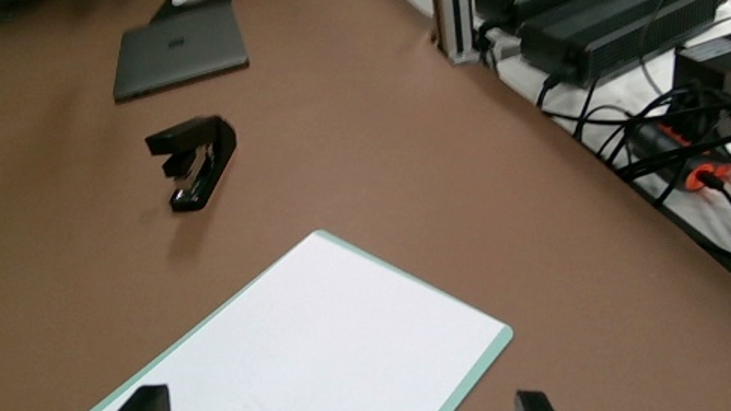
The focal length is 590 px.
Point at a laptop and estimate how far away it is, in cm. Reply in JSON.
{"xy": [187, 45], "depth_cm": 99.1}
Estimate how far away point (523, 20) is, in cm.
83.0
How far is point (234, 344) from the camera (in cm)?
46.9
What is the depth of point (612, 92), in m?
0.685
